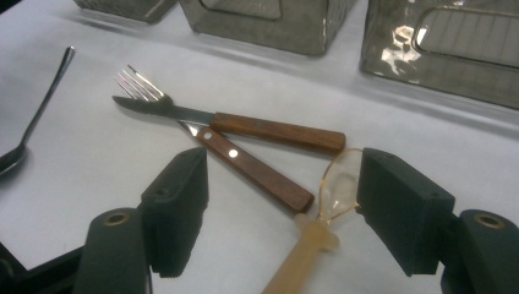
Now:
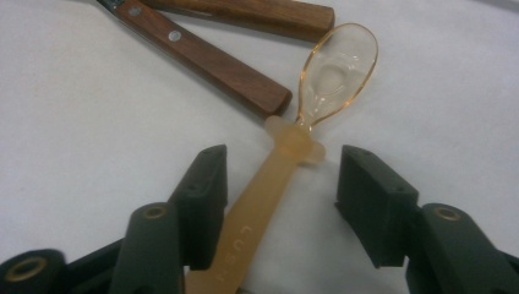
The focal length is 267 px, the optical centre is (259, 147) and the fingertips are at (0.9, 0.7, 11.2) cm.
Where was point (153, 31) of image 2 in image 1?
[219, 150]
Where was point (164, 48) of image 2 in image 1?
[225, 161]
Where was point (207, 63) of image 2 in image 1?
[255, 173]
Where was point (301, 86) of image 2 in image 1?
[321, 191]
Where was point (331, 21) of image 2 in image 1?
[342, 143]
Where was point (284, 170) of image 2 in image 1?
[308, 254]
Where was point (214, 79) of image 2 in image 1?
[260, 184]
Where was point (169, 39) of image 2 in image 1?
[229, 156]
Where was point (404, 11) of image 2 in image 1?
[400, 131]
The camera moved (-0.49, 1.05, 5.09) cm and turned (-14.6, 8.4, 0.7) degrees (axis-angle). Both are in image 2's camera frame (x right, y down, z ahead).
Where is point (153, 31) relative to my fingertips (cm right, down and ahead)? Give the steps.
Match in image 1: (219, 150)
Lens distortion: small
Without the rotation = (219, 150) rotated by (14.6, -8.4, -0.7) degrees = (175, 80)
Shift in y = 80 - 31 = 49 px
Pixels from centre = 80 - 147 = -67 px
Depth = (focal length * move down - pixels from centre * move ahead) / shift = (267 * 1.05 - (-67) * 5.09) / 49 = (280.35 - (-341.03)) / 49 = 621.38 / 49 = 12.7 cm
Right of the camera = (x - centre x) * depth / focal length = (153 - 259) * 12.7 / 267 = -5.0 cm
Down from the camera = (y - centre y) * depth / focal length = (31 - 147) * 12.7 / 267 = -5.5 cm
From the fingertips = (right, down, depth) - fingertips = (-5.0, -5.5, 12.7) - (0.9, 0.7, 11.2) = (-5.9, -6.2, 1.5) cm
Between the fingers? no
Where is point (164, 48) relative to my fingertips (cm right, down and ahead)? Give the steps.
Match in image 1: (225, 161)
Lens distortion: small
Without the rotation = (225, 161) rotated by (14.6, -8.4, -0.7) degrees = (183, 92)
Shift in y = 92 - 48 = 44 px
Pixels from centre = 92 - 147 = -55 px
Depth = (focal length * move down - pixels from centre * move ahead) / shift = (267 * 1.05 - (-55) * 5.09) / 44 = (280.35 - (-279.95)) / 44 = 560.3 / 44 = 12.7 cm
Right of the camera = (x - centre x) * depth / focal length = (164 - 259) * 12.7 / 267 = -4.5 cm
Down from the camera = (y - centre y) * depth / focal length = (48 - 147) * 12.7 / 267 = -4.7 cm
From the fingertips = (right, down, depth) - fingertips = (-4.5, -4.7, 12.7) - (0.9, 0.7, 11.2) = (-5.4, -5.4, 1.5) cm
Between the fingers? no
